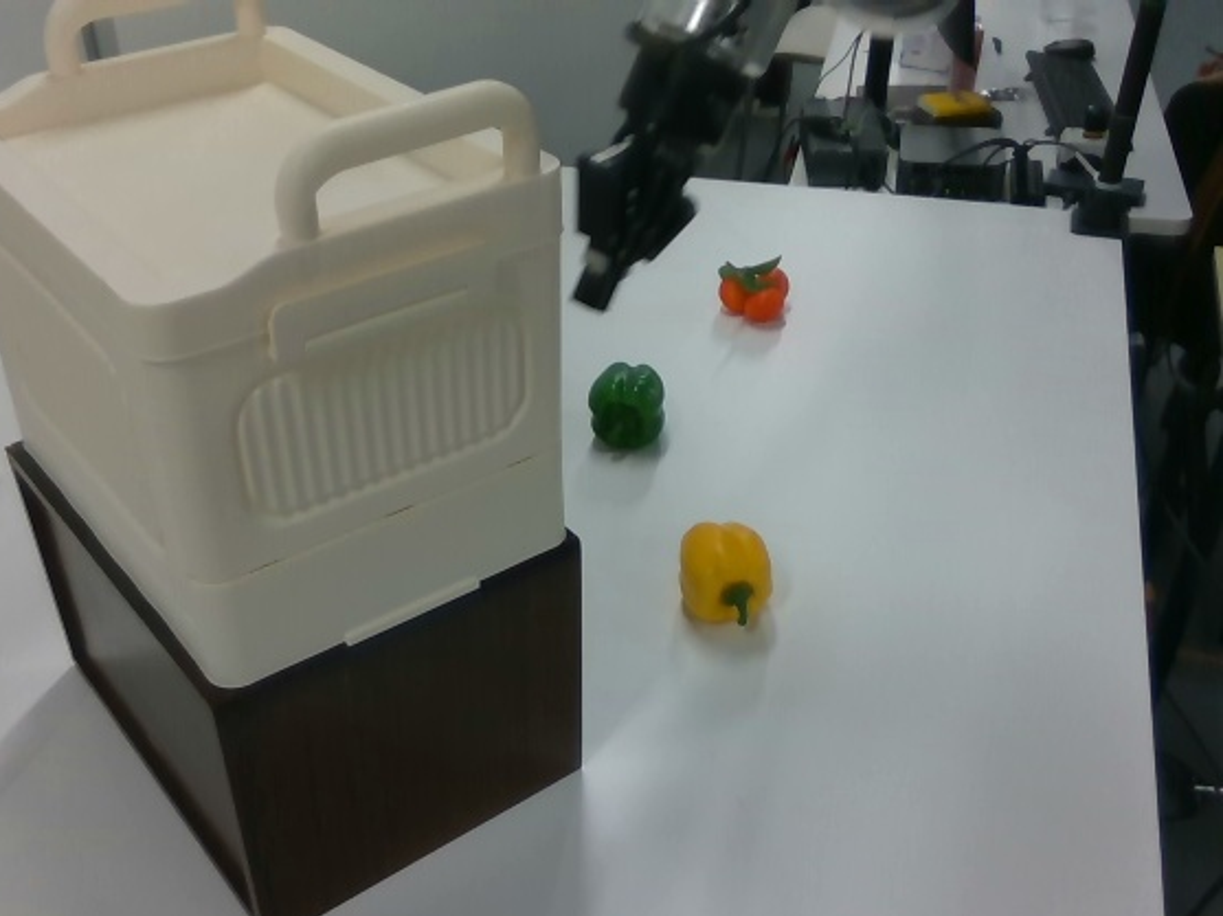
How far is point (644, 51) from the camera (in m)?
0.87
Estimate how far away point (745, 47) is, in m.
0.84
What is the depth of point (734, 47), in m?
0.84
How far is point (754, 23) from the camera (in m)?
0.84
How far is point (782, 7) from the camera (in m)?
0.84
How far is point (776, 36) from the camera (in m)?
0.85
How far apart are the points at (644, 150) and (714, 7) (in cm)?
9.5
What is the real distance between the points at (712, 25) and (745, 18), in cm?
2.1
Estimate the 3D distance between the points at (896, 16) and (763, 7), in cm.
8.9
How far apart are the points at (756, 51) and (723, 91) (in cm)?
3.1
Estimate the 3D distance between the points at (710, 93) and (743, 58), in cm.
2.9
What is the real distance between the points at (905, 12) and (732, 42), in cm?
11.2
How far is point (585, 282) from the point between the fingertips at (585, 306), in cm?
2.0
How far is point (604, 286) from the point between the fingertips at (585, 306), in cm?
2.2
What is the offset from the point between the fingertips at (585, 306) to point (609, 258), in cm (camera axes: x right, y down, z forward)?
1.5, -2.9, -2.1
